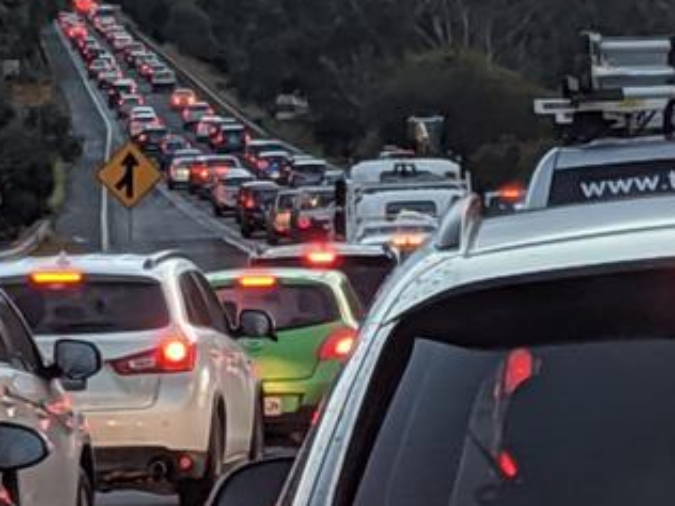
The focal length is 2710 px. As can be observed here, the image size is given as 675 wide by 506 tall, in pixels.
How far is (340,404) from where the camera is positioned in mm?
4333

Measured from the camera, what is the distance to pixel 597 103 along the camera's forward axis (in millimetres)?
14675

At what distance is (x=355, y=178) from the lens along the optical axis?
40.8 meters

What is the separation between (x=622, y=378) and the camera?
165 inches

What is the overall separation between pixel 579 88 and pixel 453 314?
1110cm

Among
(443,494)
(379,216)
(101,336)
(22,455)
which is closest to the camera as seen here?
(443,494)

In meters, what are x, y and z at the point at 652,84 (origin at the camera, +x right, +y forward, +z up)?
(1.77, 15.26, 0.95)

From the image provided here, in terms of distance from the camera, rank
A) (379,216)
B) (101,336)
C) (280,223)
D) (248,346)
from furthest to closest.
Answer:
(280,223), (379,216), (248,346), (101,336)

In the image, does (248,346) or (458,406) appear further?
(248,346)

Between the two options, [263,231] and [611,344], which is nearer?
[611,344]

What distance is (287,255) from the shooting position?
88.1ft

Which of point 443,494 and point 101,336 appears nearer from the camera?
point 443,494

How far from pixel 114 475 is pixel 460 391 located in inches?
523

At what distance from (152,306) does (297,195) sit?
4874cm

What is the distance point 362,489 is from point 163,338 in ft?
43.4

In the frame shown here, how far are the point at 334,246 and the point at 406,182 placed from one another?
12698mm

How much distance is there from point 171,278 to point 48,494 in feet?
16.9

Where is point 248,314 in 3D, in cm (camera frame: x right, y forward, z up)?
(-62, 1893, -43)

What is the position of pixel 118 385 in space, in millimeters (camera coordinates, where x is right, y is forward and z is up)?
(-1398, 17238, -846)

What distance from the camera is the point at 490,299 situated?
420cm

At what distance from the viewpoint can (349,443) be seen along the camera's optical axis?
164 inches

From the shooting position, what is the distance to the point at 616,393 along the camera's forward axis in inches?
166

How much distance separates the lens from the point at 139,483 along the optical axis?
1735 cm
